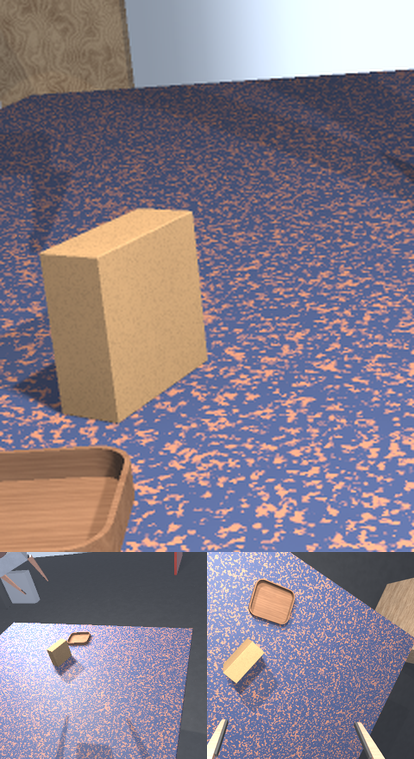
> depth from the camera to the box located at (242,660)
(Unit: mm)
It's 375 mm away.
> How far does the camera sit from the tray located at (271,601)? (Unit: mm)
Roughly 472 mm from the viewpoint.
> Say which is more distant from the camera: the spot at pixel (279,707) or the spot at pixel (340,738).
The spot at pixel (340,738).
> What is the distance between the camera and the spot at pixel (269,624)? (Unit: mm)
It's 483 mm away.
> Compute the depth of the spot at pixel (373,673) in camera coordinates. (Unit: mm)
Its depth is about 683 mm.
